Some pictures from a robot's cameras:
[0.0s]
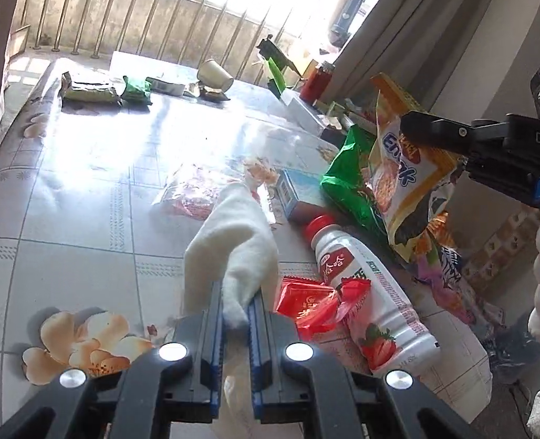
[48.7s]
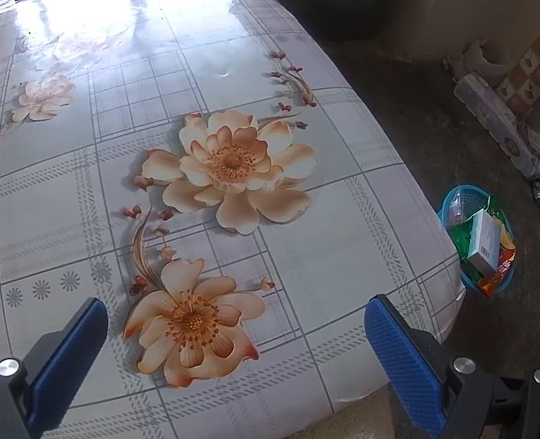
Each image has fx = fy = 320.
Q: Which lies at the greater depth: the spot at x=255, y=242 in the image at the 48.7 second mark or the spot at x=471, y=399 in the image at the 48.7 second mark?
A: spot at x=255, y=242 in the image at the 48.7 second mark
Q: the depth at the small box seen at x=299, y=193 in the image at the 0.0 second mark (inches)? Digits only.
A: 15.7
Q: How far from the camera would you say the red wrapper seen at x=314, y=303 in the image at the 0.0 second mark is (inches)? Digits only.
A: 10.0
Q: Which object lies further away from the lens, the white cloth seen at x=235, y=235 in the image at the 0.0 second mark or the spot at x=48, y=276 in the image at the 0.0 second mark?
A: spot at x=48, y=276 in the image at the 0.0 second mark
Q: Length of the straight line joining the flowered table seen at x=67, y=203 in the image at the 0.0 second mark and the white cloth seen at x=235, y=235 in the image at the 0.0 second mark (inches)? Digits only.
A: 8.6
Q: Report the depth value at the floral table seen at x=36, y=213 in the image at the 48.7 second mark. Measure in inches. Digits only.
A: 7.9
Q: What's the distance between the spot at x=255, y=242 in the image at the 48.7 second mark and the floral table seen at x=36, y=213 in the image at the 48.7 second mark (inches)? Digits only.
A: 6.7
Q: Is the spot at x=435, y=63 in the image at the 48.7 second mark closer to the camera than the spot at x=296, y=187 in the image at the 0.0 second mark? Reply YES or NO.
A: NO
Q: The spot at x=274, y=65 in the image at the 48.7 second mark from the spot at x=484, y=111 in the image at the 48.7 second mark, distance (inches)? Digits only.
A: 47.3
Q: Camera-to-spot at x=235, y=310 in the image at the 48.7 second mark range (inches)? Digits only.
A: 8.1
